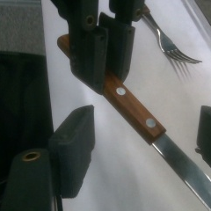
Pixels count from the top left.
Quick one: the fork at [167, 41] or point [10, 10], which is farther out from the camera?
Answer: point [10, 10]
Estimate the camera's range to point [3, 58]. Round it.
Answer: 28 centimeters
Could you check which is nearer to the camera, point [206, 147] or point [175, 76]?
Answer: point [206, 147]
